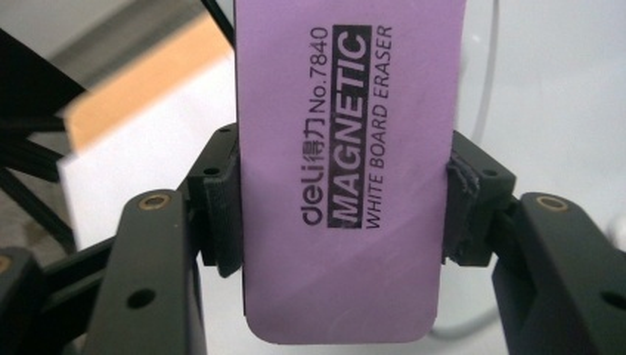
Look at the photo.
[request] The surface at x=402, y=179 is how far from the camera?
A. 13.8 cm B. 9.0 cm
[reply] B. 9.0 cm
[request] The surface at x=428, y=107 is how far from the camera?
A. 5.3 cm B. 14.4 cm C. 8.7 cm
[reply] C. 8.7 cm
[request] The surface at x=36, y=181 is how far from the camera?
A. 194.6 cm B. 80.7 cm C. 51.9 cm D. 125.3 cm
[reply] D. 125.3 cm
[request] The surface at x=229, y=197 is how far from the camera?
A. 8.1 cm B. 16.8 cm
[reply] A. 8.1 cm
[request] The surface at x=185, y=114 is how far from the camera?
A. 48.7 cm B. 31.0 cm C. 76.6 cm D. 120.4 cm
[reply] B. 31.0 cm
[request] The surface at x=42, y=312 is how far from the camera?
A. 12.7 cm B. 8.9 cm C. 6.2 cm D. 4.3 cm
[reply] C. 6.2 cm
